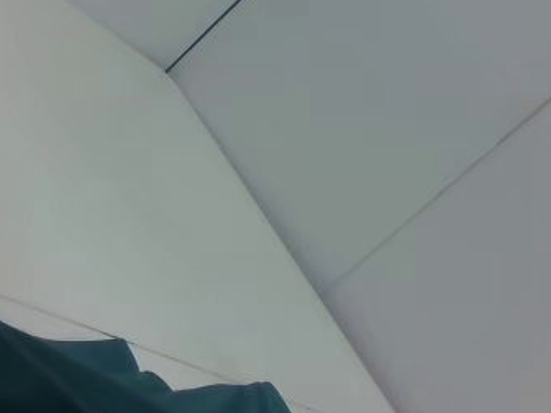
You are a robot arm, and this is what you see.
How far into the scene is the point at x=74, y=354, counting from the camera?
Around 20.2 inches.
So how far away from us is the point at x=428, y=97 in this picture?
Around 42.3 inches.
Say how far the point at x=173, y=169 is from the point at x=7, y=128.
Around 11.3 inches.
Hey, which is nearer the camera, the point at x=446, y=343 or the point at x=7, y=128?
The point at x=7, y=128.
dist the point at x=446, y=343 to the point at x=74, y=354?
Around 21.6 inches.
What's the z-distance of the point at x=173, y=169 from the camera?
Around 37.5 inches.
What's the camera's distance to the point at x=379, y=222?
Around 41.9 inches.
